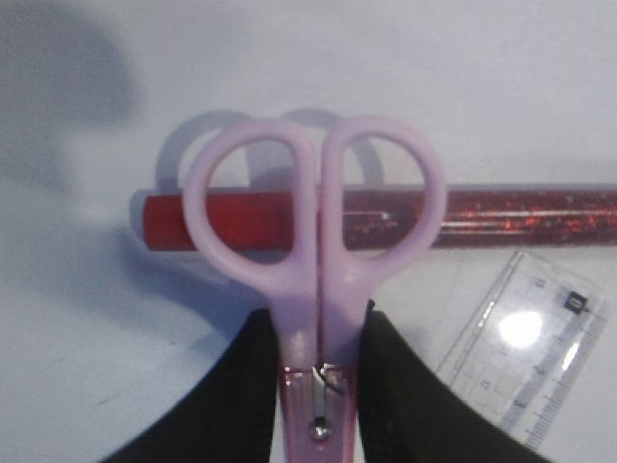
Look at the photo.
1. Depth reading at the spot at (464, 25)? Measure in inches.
4.5 inches
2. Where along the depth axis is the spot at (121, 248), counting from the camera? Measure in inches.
4.5 inches
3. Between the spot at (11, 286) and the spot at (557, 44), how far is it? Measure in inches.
5.6 inches
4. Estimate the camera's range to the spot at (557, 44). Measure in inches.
4.7 inches
